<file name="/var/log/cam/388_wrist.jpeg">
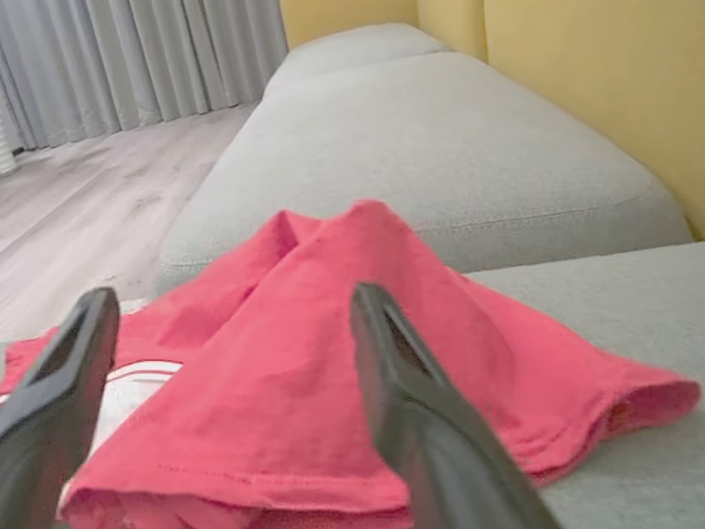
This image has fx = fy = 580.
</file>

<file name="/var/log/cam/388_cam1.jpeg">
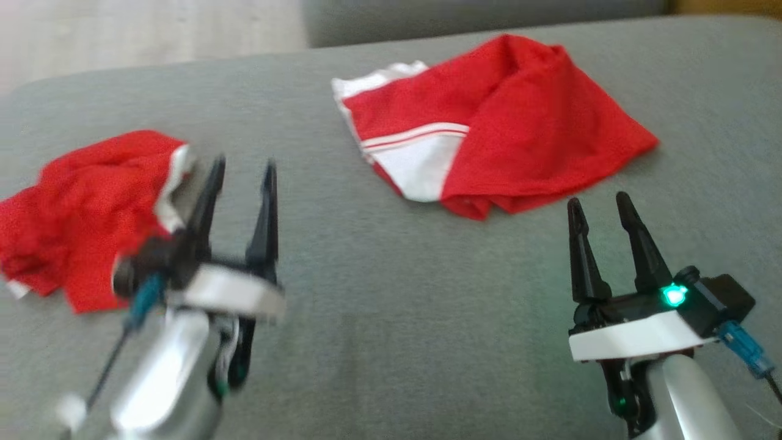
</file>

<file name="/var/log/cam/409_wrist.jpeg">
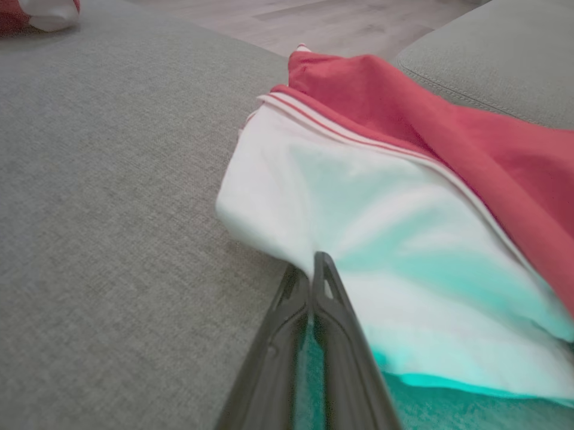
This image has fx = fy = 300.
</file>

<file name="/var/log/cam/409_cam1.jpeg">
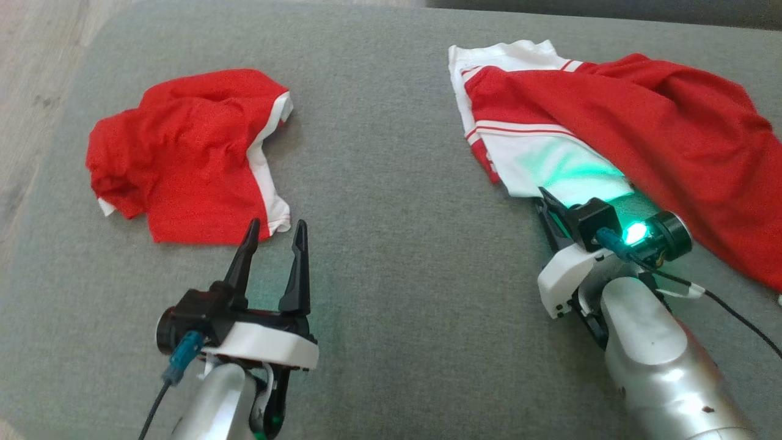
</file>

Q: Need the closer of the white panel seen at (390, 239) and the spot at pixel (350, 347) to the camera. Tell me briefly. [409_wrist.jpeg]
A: Should be the spot at pixel (350, 347).
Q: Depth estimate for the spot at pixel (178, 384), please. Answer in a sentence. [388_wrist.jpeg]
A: The spot at pixel (178, 384) sits about 10.2 inches away.
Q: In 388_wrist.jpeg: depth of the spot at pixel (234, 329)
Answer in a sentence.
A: The depth is 11.2 inches.
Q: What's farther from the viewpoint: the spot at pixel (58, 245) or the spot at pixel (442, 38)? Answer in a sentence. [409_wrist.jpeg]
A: The spot at pixel (442, 38) is deeper.
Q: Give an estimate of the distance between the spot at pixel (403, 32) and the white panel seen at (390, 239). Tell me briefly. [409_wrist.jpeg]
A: Around 77.6 inches, point to point.
